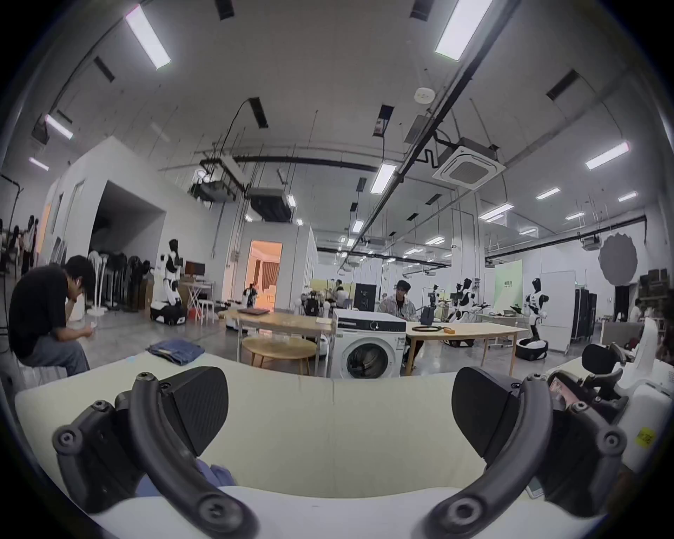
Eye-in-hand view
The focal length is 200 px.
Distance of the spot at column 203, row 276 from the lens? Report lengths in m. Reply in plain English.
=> From where the picture was taken, the spot at column 203, row 276 is about 4.948 metres away.
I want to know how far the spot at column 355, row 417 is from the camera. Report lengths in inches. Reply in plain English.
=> Along the camera's viewing axis, the spot at column 355, row 417 is 24.9 inches out.
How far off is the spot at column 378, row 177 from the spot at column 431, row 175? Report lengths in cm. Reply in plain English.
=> The spot at column 378, row 177 lies at a distance from the spot at column 431, row 175 of about 370.8 centimetres.
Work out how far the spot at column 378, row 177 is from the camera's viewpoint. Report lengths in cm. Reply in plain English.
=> The spot at column 378, row 177 is at a depth of 386.8 centimetres.
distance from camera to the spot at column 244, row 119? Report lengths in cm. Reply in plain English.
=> The estimated depth of the spot at column 244, row 119 from the camera is 422.9 centimetres.
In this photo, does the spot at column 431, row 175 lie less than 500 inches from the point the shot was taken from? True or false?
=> true
